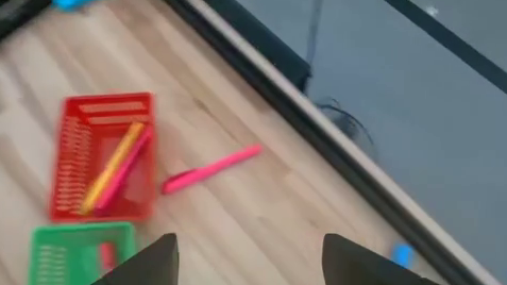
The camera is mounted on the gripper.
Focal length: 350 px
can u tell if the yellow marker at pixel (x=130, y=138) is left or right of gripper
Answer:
left
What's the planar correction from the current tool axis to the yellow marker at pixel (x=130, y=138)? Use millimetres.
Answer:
126 to the left, then 37 down
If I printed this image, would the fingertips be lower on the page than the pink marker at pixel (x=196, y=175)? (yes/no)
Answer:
Yes.
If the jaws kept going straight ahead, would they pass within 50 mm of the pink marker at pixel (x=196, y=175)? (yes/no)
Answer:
No.
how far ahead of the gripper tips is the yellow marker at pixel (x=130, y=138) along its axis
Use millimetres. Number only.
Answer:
338
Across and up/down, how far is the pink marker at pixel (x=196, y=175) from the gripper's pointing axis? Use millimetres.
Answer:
41 to the left, then 77 down
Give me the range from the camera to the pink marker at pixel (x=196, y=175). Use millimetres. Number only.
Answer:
426
